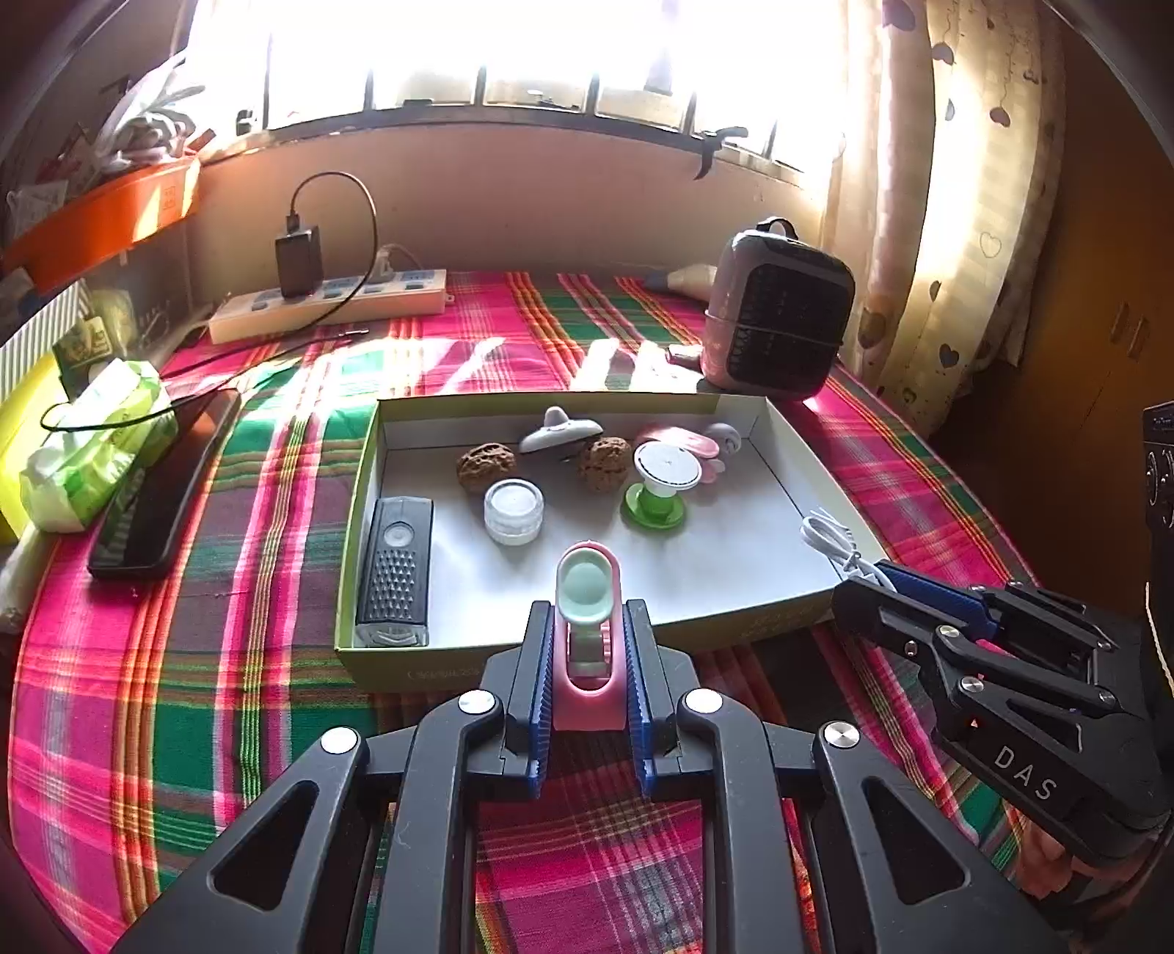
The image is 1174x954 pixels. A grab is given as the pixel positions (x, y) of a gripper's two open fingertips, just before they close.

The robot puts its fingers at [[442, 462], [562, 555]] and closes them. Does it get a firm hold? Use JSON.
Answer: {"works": true}

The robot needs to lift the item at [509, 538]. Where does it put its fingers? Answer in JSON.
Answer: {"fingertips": [[451, 476], [556, 528]]}

